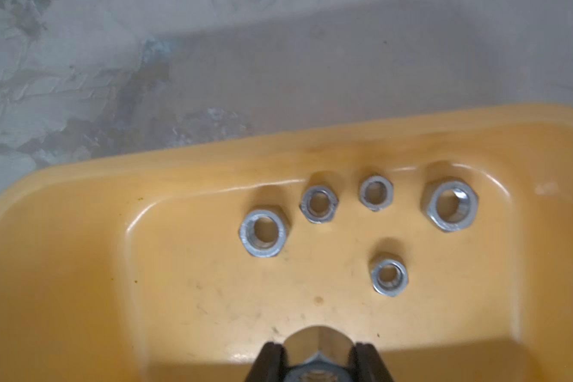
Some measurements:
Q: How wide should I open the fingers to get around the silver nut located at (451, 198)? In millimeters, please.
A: 27mm
